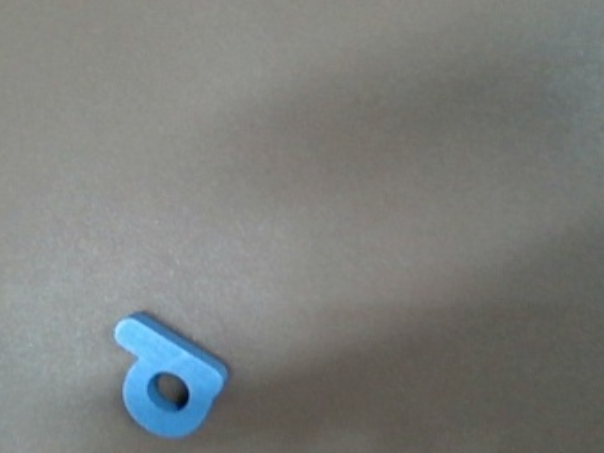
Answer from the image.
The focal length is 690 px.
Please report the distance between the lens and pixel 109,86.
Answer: The camera is 0.19 metres from pixel 109,86.
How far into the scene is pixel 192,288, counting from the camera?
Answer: The camera is 0.19 metres from pixel 192,288.
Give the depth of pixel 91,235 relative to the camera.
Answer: Maybe 0.19 metres.
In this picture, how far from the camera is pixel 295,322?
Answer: The depth is 0.19 metres.
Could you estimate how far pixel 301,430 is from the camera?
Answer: Somewhere near 0.19 metres.
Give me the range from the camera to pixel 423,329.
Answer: The camera is 0.19 metres from pixel 423,329.
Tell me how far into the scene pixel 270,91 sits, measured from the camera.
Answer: About 0.19 metres.
